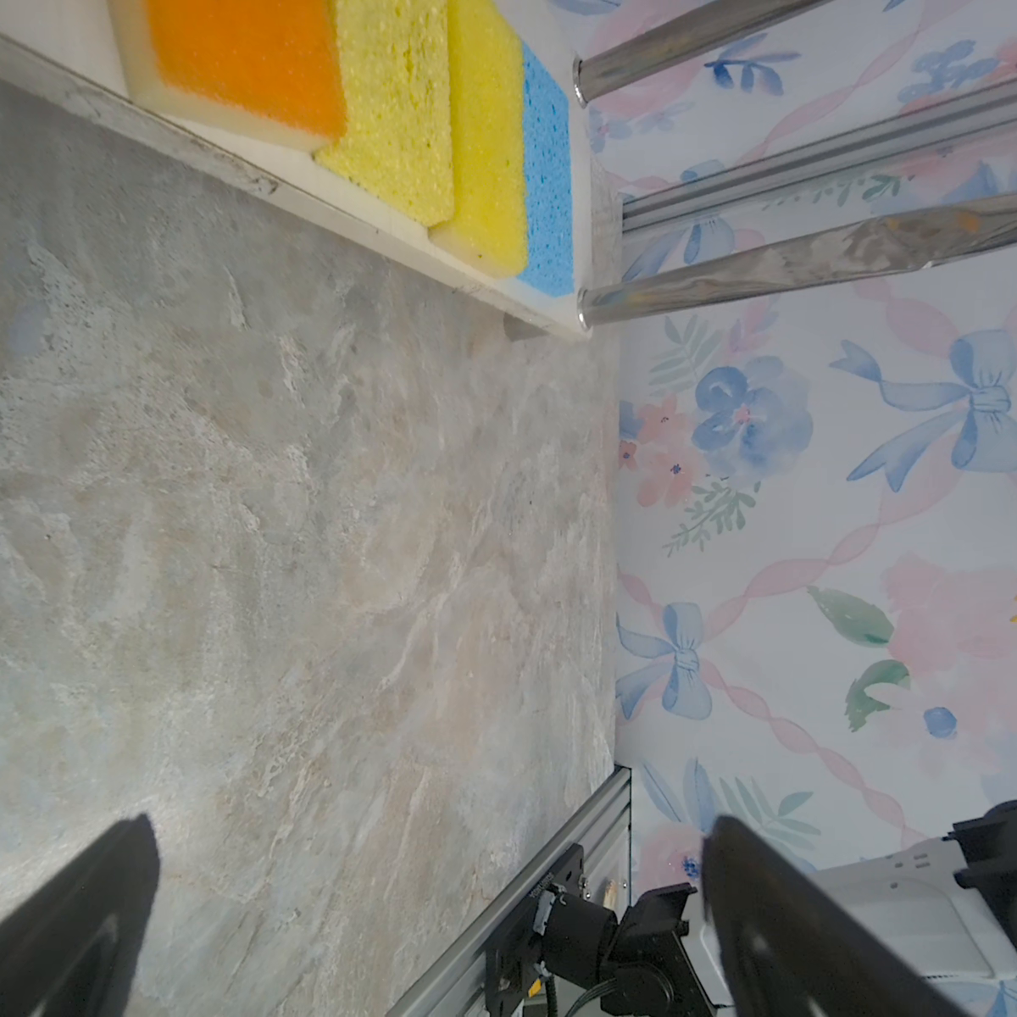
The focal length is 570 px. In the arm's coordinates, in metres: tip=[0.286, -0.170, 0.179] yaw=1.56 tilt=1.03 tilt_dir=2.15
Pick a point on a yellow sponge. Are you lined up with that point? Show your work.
Yellow sponge: pixel (392, 153)
Where the gripper would land if it went straight down: (13, 696)
Gap right in the image ≈ 0.096 m
Gap up in the image ≈ 0.192 m
Image right, in the arm's axes = (cos(yaw), sin(yaw)) = (cos(1.56), sin(1.56)) = (0.011, 1.000)
Image up, in the arm's axes = (-sin(yaw), cos(yaw)) = (-1.000, 0.011)
Move = gap right · image right + gap up · image up = 0.096 · (0.011, 1.000) + 0.192 · (-1.000, 0.011) = (-0.191, 0.098) m
Target = tip + move = (0.286, -0.170) + (-0.191, 0.098) = (0.095, -0.072) m
Length of the move = √((-0.191)² + 0.098²) = 0.215 m
Lined up (within 0.02 m)? 0.215 ≥ 0.02, so no
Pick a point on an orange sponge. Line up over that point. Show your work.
Orange sponge: pixel (234, 65)
Where the gripper would land if it went straight down: (13, 696)
Gap right in the image ≈ 0.021 m
Gap up in the image ≈ 0.176 m
Image right, in the arm's axes = (cos(yaw), sin(yaw)) = (cos(1.56), sin(1.56)) = (0.011, 1.000)
Image up, in the arm's axes = (-sin(yaw), cos(yaw)) = (-1.000, 0.011)
Move = gap right · image right + gap up · image up = 0.021 · (0.011, 1.000) + 0.176 · (-1.000, 0.011) = (-0.176, 0.023) m
Target = tip + move = (0.286, -0.170) + (-0.176, 0.023) = (0.110, -0.147) m
Length of the move = √((-0.176)² + 0.023²) = 0.177 m
Lined up before moving (within 0.02 m)? 0.177 ≥ 0.02, so no
